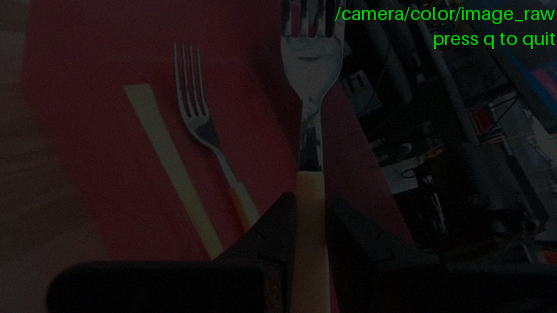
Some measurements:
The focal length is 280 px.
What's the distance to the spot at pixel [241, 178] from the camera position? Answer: 19.5 cm
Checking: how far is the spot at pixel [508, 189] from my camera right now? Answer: 20.4 cm
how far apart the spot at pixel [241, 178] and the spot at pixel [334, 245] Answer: 11.8 cm
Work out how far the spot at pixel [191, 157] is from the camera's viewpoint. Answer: 16.7 cm
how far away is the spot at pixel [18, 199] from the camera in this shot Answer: 10.0 cm
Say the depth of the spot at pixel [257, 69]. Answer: 25.9 cm
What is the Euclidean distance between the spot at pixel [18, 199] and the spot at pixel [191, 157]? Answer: 8.0 cm
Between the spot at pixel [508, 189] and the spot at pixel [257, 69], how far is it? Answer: 22.1 cm
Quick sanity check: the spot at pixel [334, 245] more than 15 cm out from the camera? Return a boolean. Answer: False
